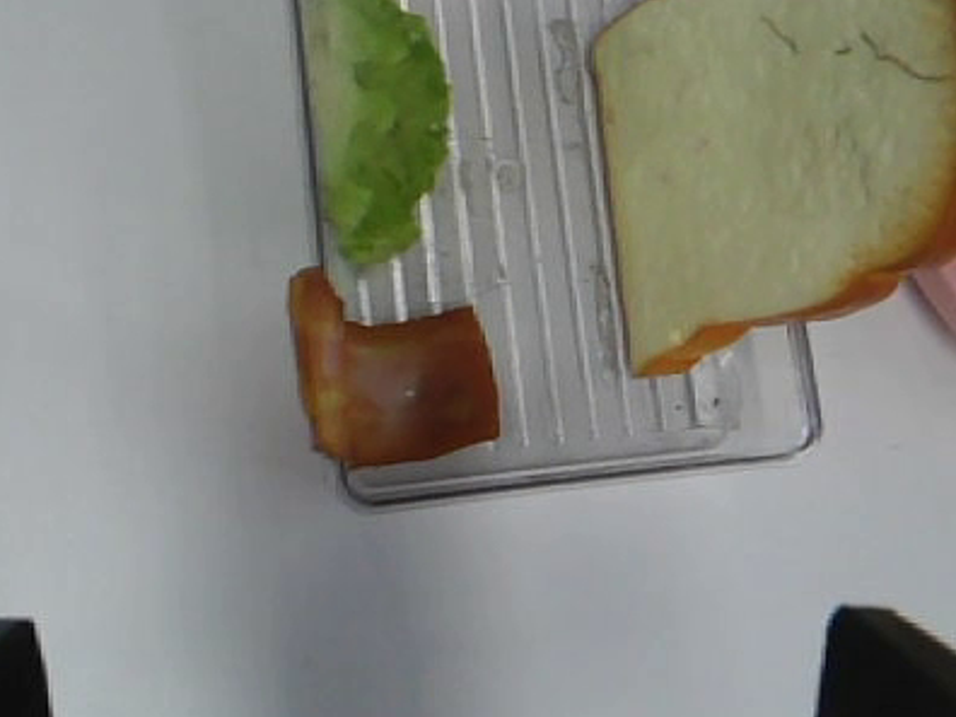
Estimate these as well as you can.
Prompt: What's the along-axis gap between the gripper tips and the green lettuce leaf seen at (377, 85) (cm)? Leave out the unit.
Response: 19.8

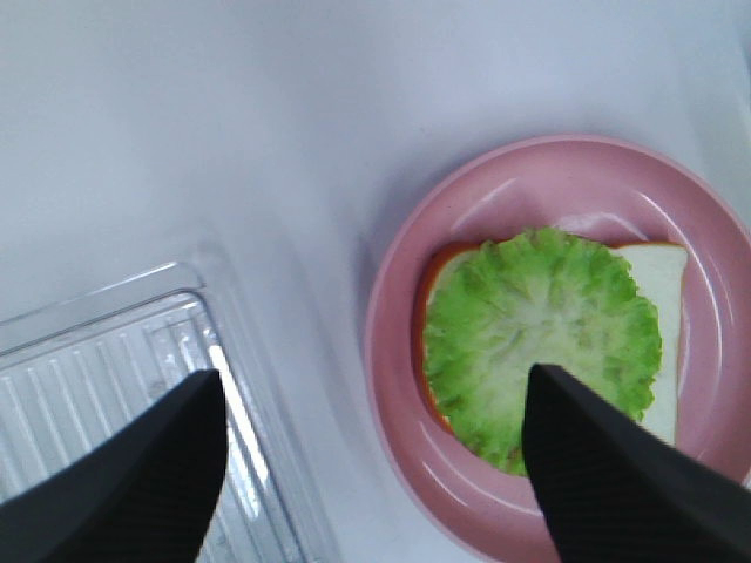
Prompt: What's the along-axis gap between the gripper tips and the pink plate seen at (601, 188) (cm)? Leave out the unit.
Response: 18.4

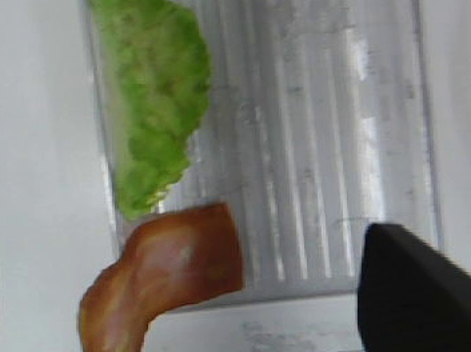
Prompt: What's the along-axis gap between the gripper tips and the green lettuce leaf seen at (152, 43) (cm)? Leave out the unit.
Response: 18.3

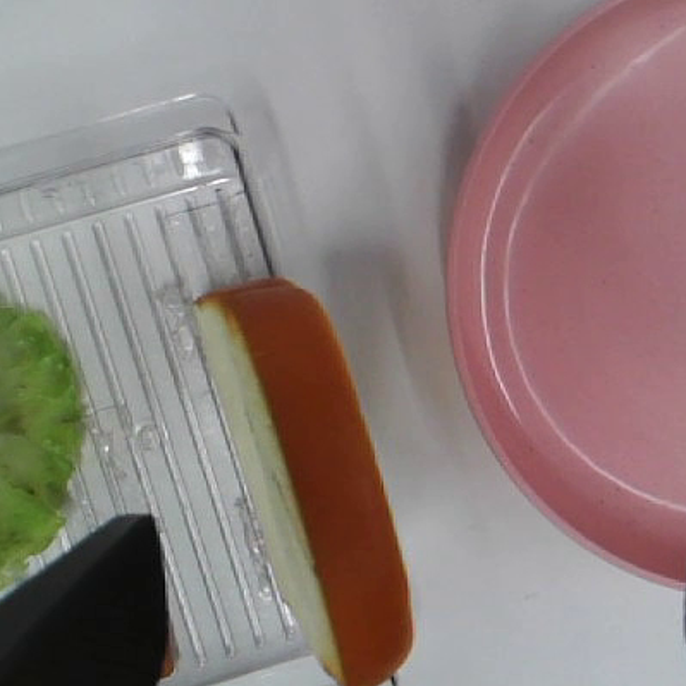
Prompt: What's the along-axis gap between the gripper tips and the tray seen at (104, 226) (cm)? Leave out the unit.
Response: 19.4

